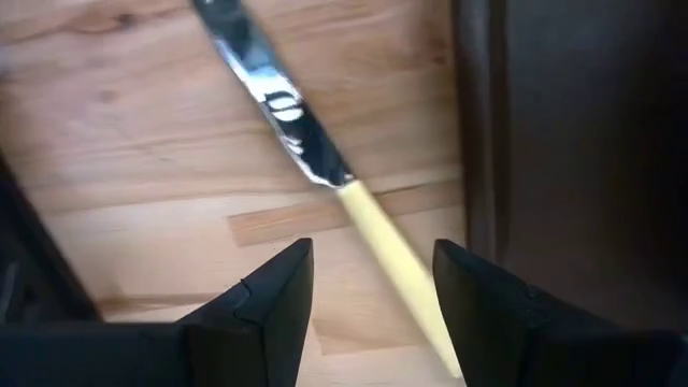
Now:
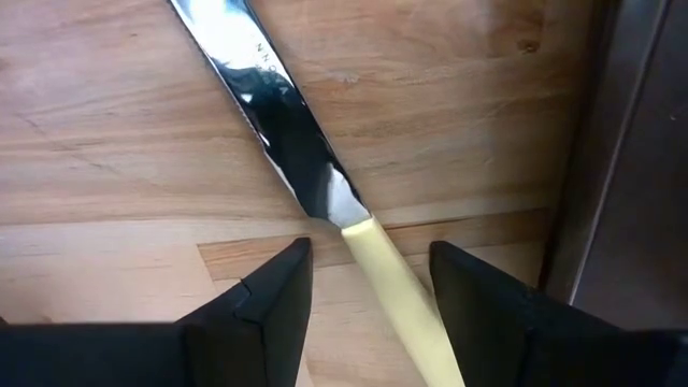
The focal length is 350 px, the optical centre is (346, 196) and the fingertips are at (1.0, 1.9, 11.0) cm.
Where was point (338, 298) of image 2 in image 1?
[338, 258]
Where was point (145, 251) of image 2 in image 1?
[190, 224]
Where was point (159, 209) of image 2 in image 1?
[202, 189]
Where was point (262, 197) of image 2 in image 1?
[277, 175]
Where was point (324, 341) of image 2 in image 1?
[328, 300]
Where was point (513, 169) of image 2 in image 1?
[445, 146]
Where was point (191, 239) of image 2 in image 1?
[223, 212]
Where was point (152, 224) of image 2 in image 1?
[196, 201]
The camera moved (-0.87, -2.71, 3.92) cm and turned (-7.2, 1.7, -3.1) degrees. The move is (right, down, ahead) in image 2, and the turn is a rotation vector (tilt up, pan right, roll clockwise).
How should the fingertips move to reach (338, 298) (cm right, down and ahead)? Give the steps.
In image 1: (338, 258)
Lens distortion: small
Corrected for the turn = (338, 258) rotated by (7.2, -1.7, 3.1) degrees = (326, 213)
Shift in y = 213 - 298 = -85 px
Pixels from centre = 213 - 196 = 17 px
Depth = (focal length × move down - pixels from centre × move ahead) / shift = (350 × (-2.71) - 17 × 3.92) / (-85) = (-948.5 - 66.64) / (-85) = -1015.14 / (-85) = 11.9 cm
Right of the camera = (x - centre x) × depth / focal length = (338 - 346) × 11.9 / 350 = -0.3 cm
Down from the camera = (y - centre y) × depth / focal length = (298 - 196) × 11.9 / 350 = 3.5 cm
From the fingertips = (right, down, depth) - fingertips = (-0.3, 3.5, 11.9) - (1.0, 1.9, 11.0) = (-1.3, 1.6, 0.9) cm
If I closed now, would that point be between the fingertips? maybe
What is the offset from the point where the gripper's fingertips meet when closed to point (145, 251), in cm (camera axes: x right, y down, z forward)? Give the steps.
In image 1: (190, 224)
Lens distortion: small
Corrected for the turn = (190, 224) rotated by (7.2, -1.7, 3.1) degrees = (177, 171)
Shift in y = 171 - 251 = -80 px
Pixels from centre = 171 - 196 = -25 px
Depth = (focal length × move down - pixels from centre × move ahead) / shift = (350 × (-2.71) - (-25) × 3.92) / (-80) = (-948.5 - (-98)) / (-80) = -850.5 / (-80) = 10.6 cm
Right of the camera = (x - centre x) × depth / focal length = (145 - 346) × 10.6 / 350 = -6.1 cm
Down from the camera = (y - centre y) × depth / focal length = (251 - 196) × 10.6 / 350 = 1.7 cm
From the fingertips = (right, down, depth) - fingertips = (-6.1, 1.7, 10.6) - (1.0, 1.9, 11.0) = (-7.1, -0.2, -0.4) cm
If I closed now, would that point be between the fingertips? no
